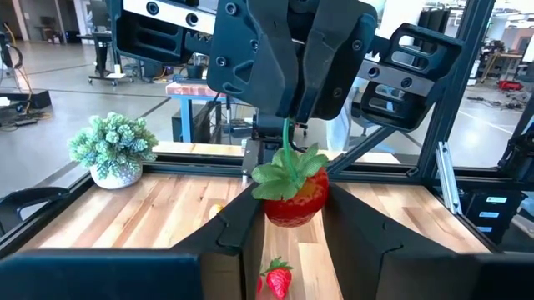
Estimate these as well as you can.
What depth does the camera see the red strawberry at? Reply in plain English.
In camera coordinates, the red strawberry has a depth of 10 cm.
